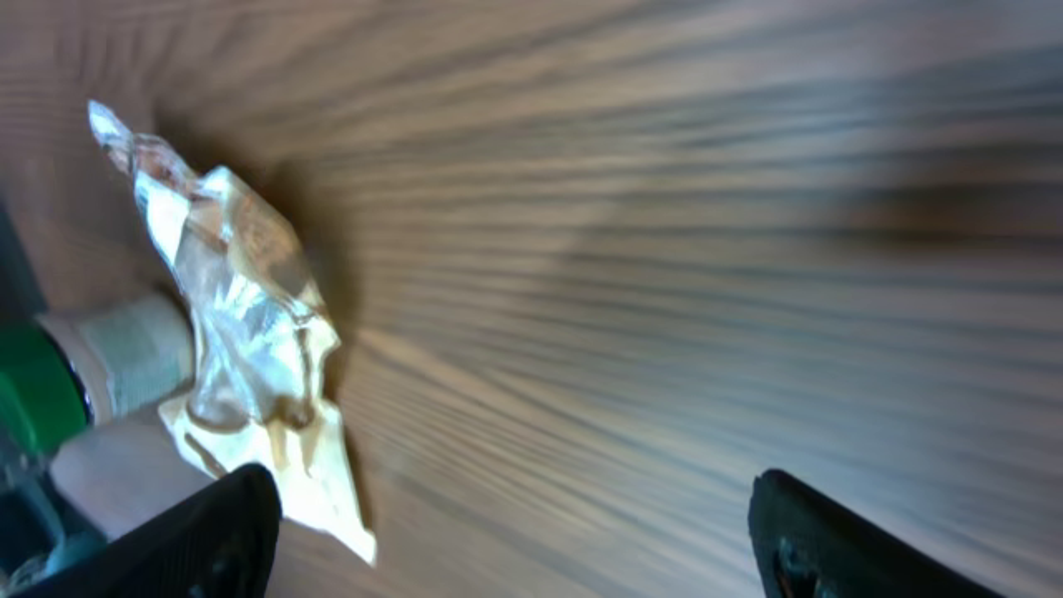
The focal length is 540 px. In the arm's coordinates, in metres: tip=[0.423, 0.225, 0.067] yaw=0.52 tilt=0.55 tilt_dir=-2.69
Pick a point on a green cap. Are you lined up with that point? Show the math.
Green cap: at (42, 407)
Going straight down, the gripper lands at: (658, 340)
Error right in the image ≈ -0.277 m
Error up in the image ≈ -0.081 m
Image right, in the arm's axes = (cos(yaw), sin(yaw)) = (cos(0.52), sin(0.52)) = (0.868, 0.497)
Image up, in the arm's axes = (-sin(yaw), cos(yaw)) = (-0.497, 0.868)
Move = error right × image right + error up × image up = -0.277 × (0.868, 0.497) + (-0.081) × (-0.497, 0.868) = (-0.200, -0.208) m
Target = tip + move = (0.423, 0.225) + (-0.200, -0.208) = (0.223, 0.017) m
Distance to move = √((-0.200)² + (-0.208)²) = 0.289 m
Lined up (within 0.02 m)? 0.289 ≥ 0.02, so no
